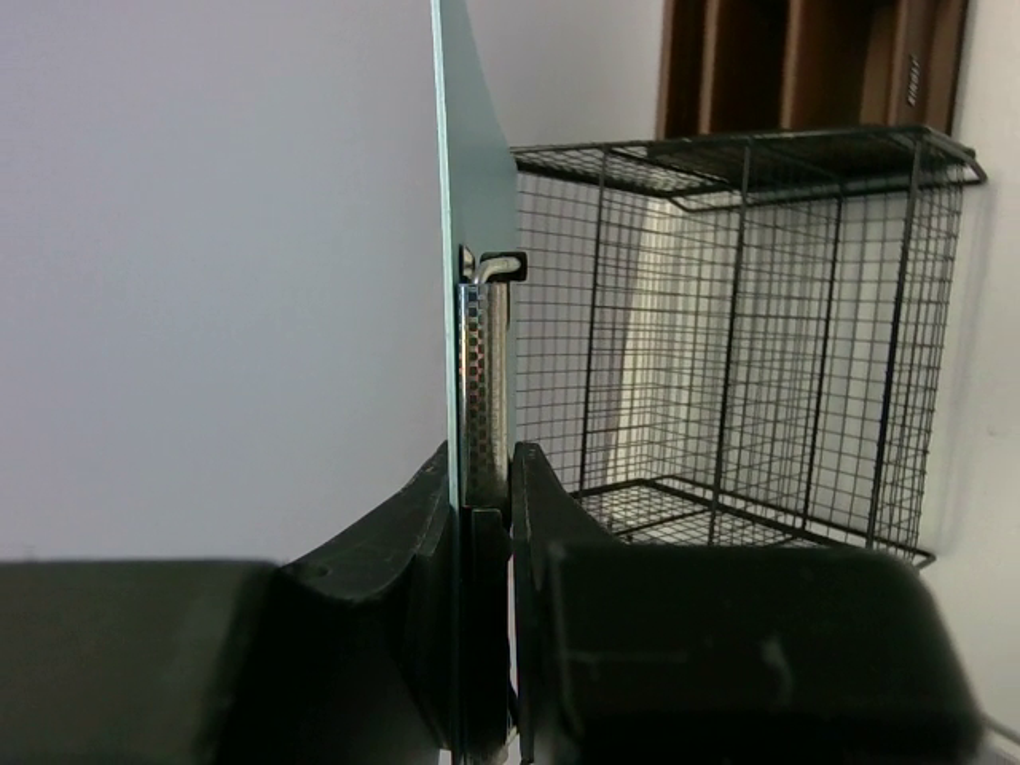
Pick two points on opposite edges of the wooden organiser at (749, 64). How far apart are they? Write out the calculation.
Real size ≈ 17.7 cm
Opposite edges: (663, 68), (958, 68)
Apparent size = 958 - 663 = 295 px
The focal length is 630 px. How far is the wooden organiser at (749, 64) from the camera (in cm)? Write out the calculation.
Depth = focal length × real size / apparent size = 630 × 17.7 / 295 = 37.8 cm
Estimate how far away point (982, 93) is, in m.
0.378
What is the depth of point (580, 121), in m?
0.523
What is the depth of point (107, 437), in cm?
37.1
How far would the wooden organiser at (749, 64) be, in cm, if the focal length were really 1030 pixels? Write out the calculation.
Depth = focal length × real size / apparent size = 1030 × 17.7 / 295 = 61.8 cm
